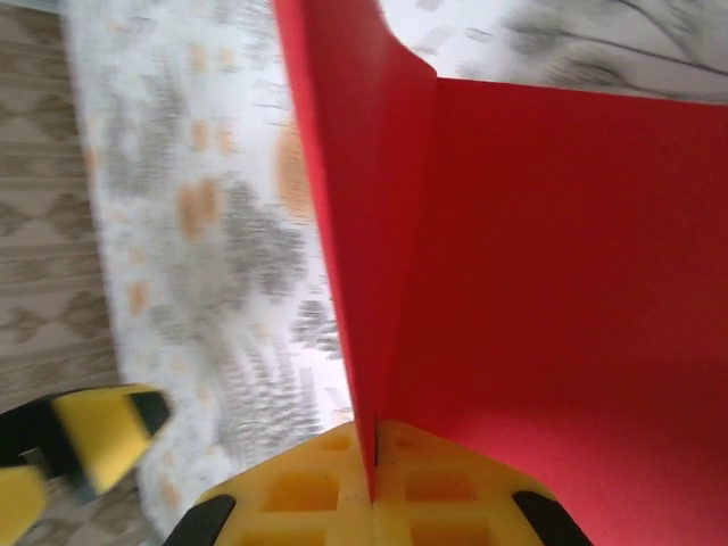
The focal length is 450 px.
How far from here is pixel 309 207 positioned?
18.2cm

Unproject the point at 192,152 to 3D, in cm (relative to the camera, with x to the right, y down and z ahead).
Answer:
(-10.9, -7.5, 27.7)

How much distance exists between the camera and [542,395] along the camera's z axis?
10.2 cm

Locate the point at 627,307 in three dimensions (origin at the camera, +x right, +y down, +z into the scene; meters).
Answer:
(0.053, 0.007, 0.090)

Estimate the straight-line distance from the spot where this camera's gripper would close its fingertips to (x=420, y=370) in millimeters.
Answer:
29

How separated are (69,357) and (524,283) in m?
0.683

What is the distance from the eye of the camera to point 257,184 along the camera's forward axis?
21.4cm

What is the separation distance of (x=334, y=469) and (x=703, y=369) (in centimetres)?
7.1

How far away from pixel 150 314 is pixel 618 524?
41.0 centimetres

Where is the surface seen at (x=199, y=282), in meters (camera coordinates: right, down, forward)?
(-0.112, 0.007, 0.296)

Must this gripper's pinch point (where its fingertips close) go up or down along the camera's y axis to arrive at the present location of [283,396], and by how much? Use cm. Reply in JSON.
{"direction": "down", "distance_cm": 2.6}

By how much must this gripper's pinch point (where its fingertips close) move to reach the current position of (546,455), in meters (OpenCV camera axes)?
(0.041, 0.007, 0.010)

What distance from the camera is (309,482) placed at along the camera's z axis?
70 millimetres

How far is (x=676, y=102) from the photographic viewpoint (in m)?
0.082

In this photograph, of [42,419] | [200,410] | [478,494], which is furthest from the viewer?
[200,410]

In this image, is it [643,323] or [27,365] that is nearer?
[643,323]

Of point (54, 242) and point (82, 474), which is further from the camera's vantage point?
point (54, 242)

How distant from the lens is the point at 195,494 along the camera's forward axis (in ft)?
1.237

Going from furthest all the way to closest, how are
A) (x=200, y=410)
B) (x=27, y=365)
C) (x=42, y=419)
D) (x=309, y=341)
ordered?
(x=27, y=365) > (x=200, y=410) > (x=42, y=419) > (x=309, y=341)

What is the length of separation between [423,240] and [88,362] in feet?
2.176

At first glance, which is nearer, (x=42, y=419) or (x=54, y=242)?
(x=42, y=419)

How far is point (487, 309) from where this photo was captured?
10.7 cm

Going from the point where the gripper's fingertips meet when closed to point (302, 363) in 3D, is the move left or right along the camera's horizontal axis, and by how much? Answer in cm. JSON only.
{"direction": "left", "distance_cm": 3.1}

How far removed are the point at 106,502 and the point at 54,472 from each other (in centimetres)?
47.8

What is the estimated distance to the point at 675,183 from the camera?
0.272 feet

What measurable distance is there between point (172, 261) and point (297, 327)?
0.600 ft

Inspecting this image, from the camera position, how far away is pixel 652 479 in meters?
0.090
